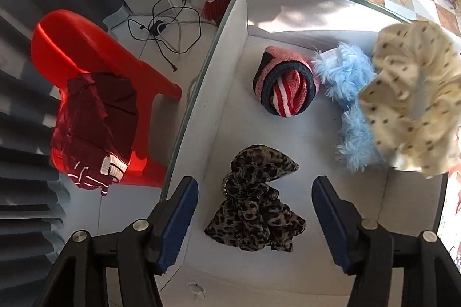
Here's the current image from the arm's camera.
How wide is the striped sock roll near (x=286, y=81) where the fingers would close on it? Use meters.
roughly 0.06 meters

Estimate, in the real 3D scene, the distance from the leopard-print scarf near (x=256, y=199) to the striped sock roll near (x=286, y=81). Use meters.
Looks like 0.11 meters.

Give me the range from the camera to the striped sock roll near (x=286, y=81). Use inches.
8 inches from the camera.

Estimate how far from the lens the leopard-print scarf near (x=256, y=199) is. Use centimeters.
Maybe 18 centimeters.

